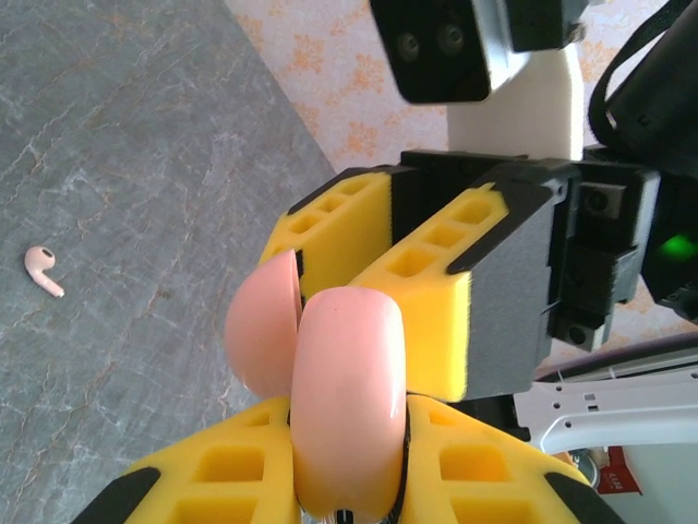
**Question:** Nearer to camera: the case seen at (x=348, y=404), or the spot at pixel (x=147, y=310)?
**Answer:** The case seen at (x=348, y=404) is the nearer one.

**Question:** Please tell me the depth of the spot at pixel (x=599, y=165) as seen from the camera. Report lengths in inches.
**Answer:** It's about 5.1 in away.

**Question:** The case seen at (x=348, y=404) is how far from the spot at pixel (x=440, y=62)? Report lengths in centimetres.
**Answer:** I'd say 11.5 cm.

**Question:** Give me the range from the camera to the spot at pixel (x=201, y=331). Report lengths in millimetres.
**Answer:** It's roughly 341 mm from the lens.

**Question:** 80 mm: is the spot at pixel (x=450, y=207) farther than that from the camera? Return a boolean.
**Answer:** True

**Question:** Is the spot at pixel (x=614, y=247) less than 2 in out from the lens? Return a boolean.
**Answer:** False

